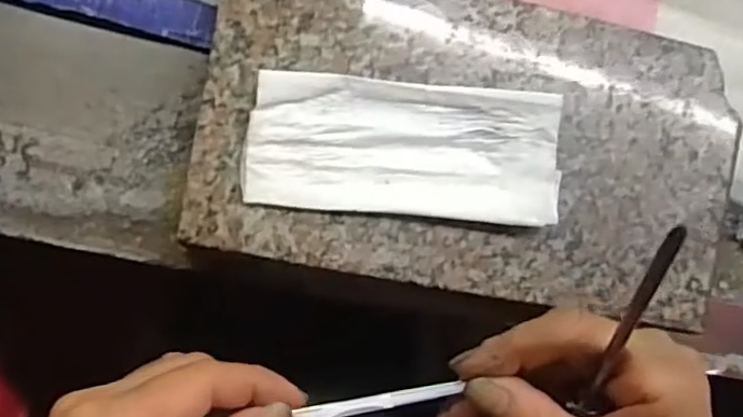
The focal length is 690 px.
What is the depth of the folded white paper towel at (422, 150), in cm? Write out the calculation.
Opposite edges: (246, 135), (557, 160)
True size ≈ 13.4 cm
Apparent size = √((557 - 246)² + (160 - 135)²) = 312 px
Depth = focal length · true size / apparent size = 690 · 13.4 / 312 = 29.6 cm
